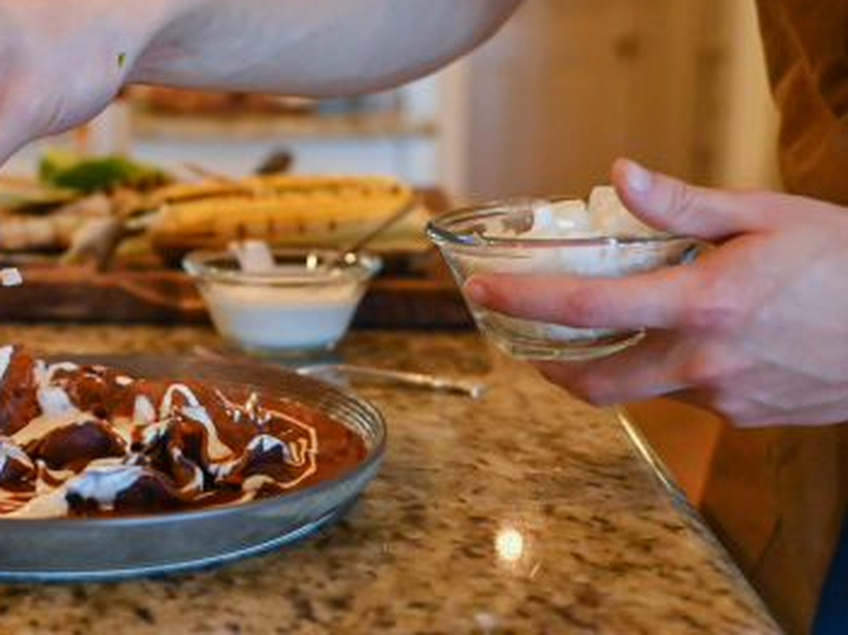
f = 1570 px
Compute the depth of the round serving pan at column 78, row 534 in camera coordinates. roughly 0.584 m
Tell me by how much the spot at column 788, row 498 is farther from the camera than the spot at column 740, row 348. roughly 0.205 m
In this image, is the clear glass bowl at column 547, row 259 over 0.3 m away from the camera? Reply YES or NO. YES
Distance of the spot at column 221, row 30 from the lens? roughly 0.852 m
